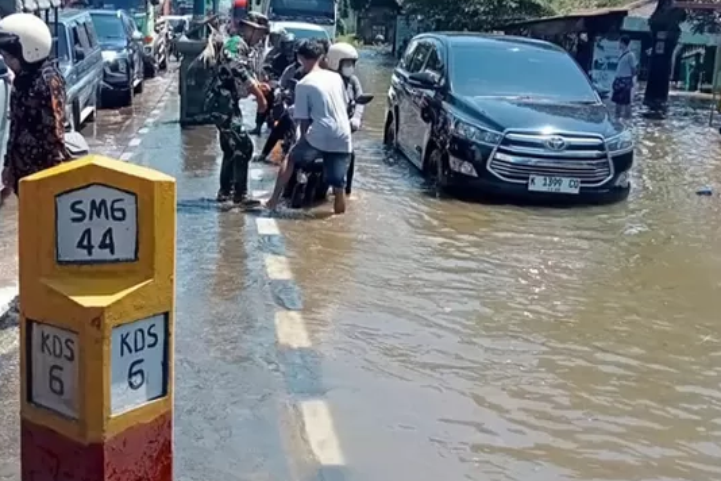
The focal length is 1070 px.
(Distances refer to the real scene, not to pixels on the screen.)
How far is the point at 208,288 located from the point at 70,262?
3.81 metres

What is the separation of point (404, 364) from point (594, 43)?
23.2m

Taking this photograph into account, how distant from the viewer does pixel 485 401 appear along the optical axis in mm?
5306

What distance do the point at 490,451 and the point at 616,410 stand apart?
899mm

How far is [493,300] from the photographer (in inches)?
278

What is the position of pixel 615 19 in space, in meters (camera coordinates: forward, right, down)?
(27.92, 6.60, -5.73)

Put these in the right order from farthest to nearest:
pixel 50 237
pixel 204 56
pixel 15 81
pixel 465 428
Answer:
pixel 204 56 → pixel 15 81 → pixel 465 428 → pixel 50 237

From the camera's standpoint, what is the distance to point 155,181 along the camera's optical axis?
315 cm

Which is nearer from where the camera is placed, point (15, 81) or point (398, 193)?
point (15, 81)

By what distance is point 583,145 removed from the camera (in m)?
10.2

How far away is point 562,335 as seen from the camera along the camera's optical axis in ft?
21.1

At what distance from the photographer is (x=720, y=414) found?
5308mm

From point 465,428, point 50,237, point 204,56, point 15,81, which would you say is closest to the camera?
point 50,237

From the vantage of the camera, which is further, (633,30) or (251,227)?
(633,30)

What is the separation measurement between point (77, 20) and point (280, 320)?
9849mm

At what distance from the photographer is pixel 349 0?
5483cm

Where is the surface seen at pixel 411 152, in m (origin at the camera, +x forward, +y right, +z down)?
(12.32, 0.58, -1.02)

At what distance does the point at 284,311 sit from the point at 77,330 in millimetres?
3451

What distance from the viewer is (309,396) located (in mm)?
5199

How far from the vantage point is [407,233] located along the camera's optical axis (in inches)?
353

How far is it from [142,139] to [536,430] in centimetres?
974

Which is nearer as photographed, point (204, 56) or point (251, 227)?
point (251, 227)

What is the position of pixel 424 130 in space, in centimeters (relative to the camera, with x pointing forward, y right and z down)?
(1153, 69, -119)
